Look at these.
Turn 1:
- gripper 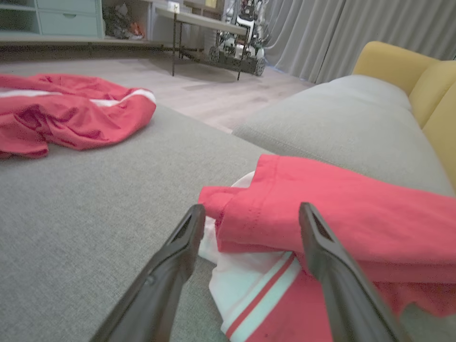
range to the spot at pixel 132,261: 17.1 cm
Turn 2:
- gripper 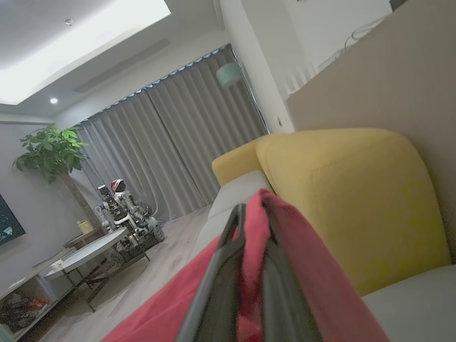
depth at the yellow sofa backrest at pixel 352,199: 50.5 cm
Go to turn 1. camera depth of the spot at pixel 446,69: 128.7 cm
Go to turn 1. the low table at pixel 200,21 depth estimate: 192.3 cm
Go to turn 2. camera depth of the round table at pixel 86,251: 218.8 cm
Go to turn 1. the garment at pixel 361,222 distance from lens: 12.4 cm
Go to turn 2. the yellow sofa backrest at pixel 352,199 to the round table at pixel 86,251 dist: 240.6 cm
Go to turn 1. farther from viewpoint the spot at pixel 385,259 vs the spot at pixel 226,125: The spot at pixel 226,125
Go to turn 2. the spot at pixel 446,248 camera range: 50.6 cm
